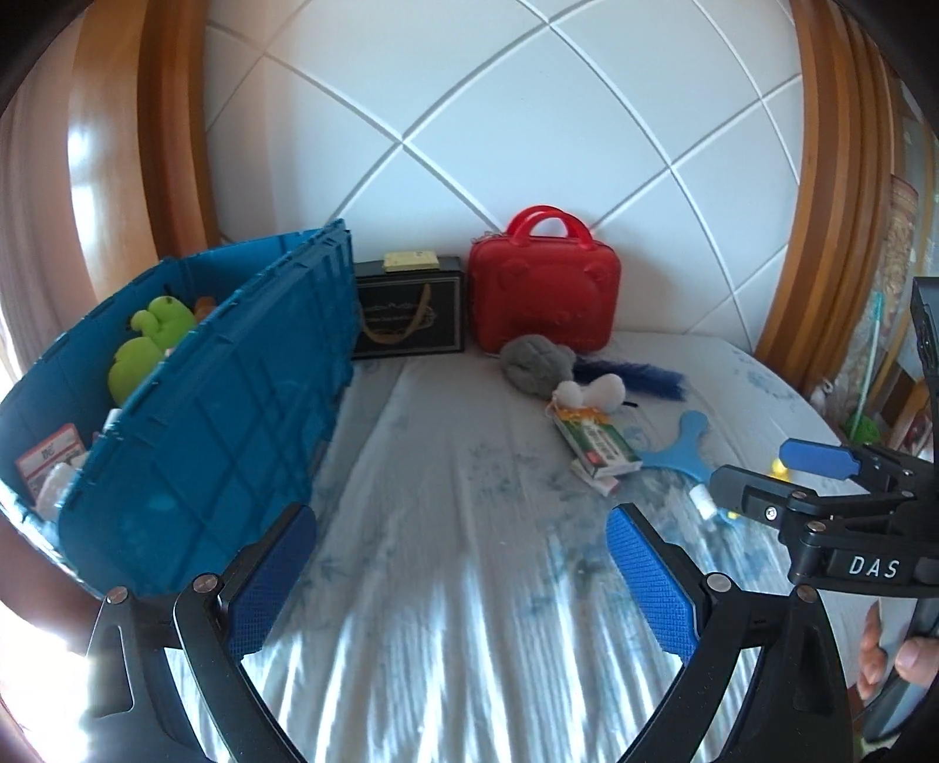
How far is it from the blue crate located at column 226, row 430 over to the green plush located at column 168, row 318?
(a) 25 centimetres (b) 37 centimetres
=> (b) 37 centimetres
Tell me how wide the grey plush located at column 536, row 364 is.
(a) 14 centimetres (b) 21 centimetres
=> (a) 14 centimetres
Give the depth of the green plush located at column 168, row 318 relative to the camera.
(a) 189 centimetres (b) 114 centimetres (c) 69 centimetres (d) 42 centimetres
=> (d) 42 centimetres
Which is at less depth: the grey plush located at column 536, row 364 or the blue crate?
(a) the blue crate (b) the grey plush
=> (a) the blue crate
